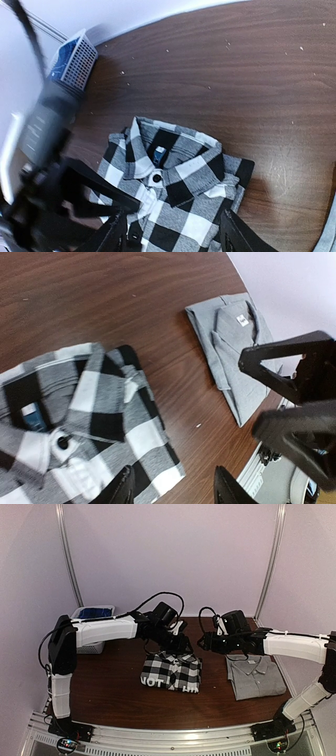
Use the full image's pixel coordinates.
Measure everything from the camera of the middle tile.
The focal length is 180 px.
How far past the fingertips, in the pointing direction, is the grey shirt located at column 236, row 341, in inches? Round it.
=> 9in
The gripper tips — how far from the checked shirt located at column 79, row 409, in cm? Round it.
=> 10cm
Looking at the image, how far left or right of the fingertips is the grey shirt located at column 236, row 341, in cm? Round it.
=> right by 11cm
